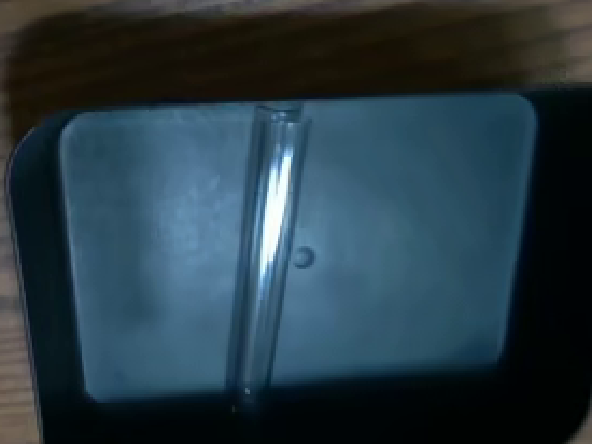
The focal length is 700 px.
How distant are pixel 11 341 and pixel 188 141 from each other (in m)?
0.096

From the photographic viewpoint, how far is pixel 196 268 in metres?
0.239

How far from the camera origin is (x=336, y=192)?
24.2 centimetres

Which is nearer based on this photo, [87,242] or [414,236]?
[87,242]

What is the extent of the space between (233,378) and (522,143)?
0.131m

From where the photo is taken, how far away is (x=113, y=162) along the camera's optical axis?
220 millimetres

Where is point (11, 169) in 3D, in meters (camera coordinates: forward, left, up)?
(0.178, 0.076, 0.014)

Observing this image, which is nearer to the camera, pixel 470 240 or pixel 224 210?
pixel 224 210

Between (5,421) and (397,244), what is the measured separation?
6.19 inches

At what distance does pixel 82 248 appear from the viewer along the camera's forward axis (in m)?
0.227

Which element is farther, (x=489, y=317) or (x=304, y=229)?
(x=489, y=317)

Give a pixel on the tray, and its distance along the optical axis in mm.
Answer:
(562, 279), 251 mm

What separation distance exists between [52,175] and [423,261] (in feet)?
0.438

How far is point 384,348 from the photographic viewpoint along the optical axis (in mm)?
268

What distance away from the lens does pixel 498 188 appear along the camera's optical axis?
257mm

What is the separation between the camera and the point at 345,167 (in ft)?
0.787

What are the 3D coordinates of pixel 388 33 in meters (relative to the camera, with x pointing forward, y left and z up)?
(0.230, -0.029, 0.060)

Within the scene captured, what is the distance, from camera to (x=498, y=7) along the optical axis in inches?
9.31
